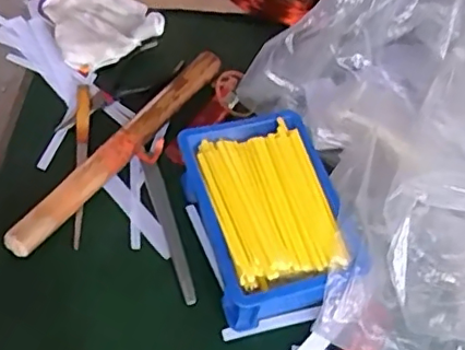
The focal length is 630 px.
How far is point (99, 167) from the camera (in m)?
0.488
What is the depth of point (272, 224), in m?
0.429
